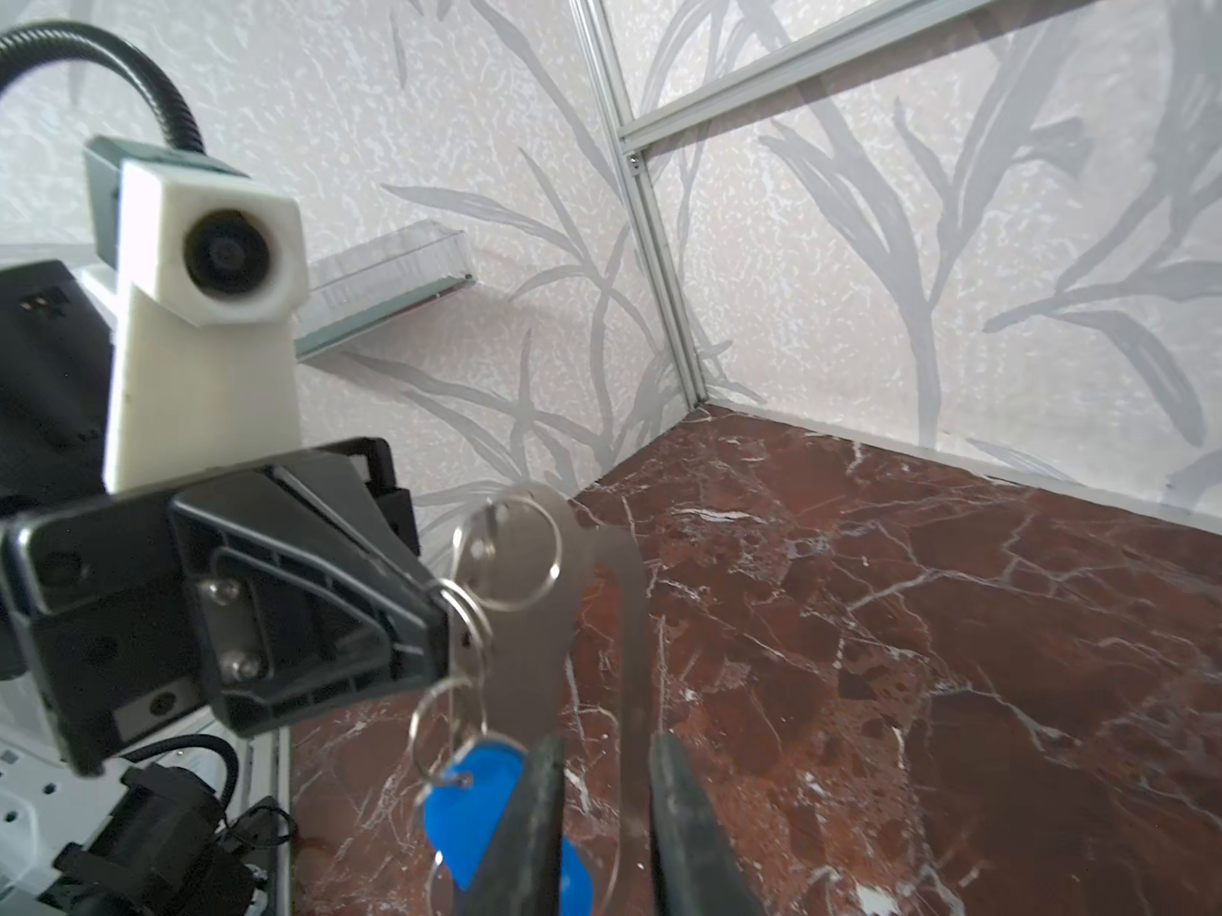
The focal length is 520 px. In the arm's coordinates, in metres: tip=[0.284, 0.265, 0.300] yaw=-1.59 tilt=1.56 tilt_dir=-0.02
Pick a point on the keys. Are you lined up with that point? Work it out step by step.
Keys: pixel (476, 785)
Spot straight below the gripper: below the picture
Offset right in the picture ~ -0.026 m
Offset up in the picture ~ 0.003 m
Picture right, in the arm's axes = (cos(yaw), sin(yaw)) = (cos(-1.59), sin(-1.59)) = (-0.019, -1.000)
Picture up, in the arm's axes = (-sin(yaw), cos(yaw)) = (1.000, -0.019)
Move = offset right * picture right + offset up * picture up = -0.026 * (-0.019, -1.000) + 0.003 * (1.000, -0.019) = (0.003, 0.026) m
New position = tip + move = (0.284, 0.265) + (0.003, 0.026) = (0.287, 0.291) m
Distance to move = sqrt(0.003**2 + 0.026**2) = 0.026 m
Lined up (within 0.02 m)? 0.026 >= 0.02, so no
